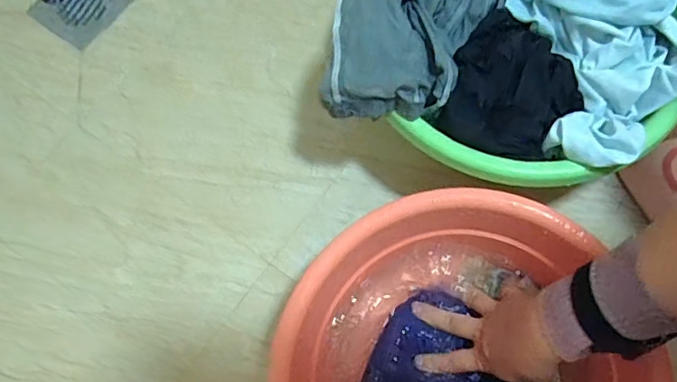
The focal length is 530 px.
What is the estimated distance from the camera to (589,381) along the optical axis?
1.711ft

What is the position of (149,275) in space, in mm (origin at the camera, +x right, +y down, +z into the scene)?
(-209, 96, 620)

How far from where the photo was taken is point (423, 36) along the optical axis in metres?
0.507

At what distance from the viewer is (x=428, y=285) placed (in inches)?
21.64

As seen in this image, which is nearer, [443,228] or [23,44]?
[443,228]

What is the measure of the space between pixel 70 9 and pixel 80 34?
0.039 m

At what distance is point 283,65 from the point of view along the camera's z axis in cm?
68.5

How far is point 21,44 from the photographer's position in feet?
2.365

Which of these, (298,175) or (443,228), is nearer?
(443,228)

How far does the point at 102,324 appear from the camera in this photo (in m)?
0.608

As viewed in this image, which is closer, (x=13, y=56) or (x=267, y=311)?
(x=267, y=311)

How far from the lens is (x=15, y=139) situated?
68.1cm

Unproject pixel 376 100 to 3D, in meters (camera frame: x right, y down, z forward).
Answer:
(0.037, -0.085, 0.494)

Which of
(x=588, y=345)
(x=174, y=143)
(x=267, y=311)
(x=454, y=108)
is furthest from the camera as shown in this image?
(x=174, y=143)

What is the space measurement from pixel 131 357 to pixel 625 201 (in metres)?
0.589

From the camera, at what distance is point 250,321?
59.7cm

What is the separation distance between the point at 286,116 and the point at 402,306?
0.274 metres

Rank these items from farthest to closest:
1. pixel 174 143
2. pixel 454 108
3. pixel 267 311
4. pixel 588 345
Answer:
pixel 174 143 → pixel 267 311 → pixel 454 108 → pixel 588 345

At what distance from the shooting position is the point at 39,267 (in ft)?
2.079

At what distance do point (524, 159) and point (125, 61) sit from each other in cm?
51.2

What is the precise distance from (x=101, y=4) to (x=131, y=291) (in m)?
0.380

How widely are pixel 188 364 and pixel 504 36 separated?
479 mm

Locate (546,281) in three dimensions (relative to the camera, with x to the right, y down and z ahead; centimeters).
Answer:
(21.9, 9.5, 53.2)
